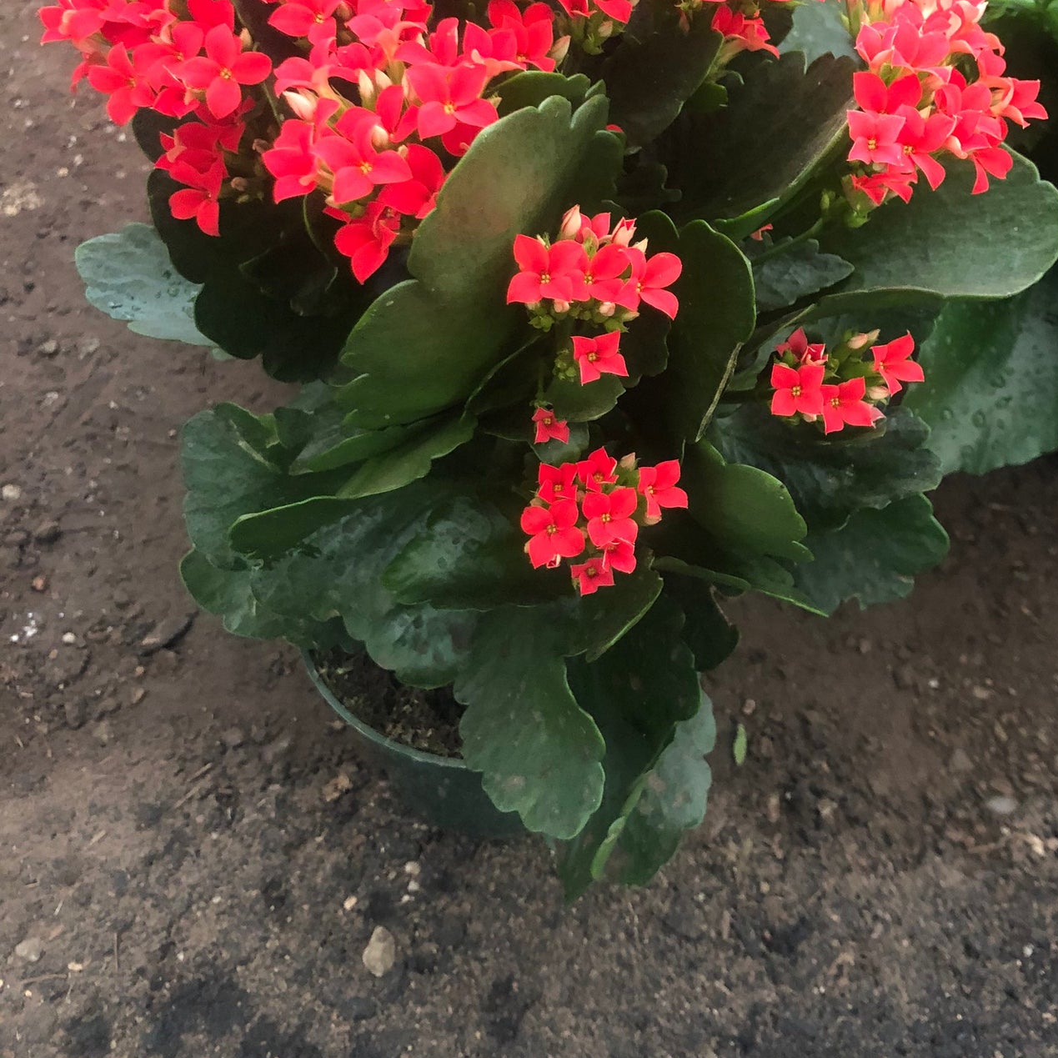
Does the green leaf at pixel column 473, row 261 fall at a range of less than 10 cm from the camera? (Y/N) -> N.
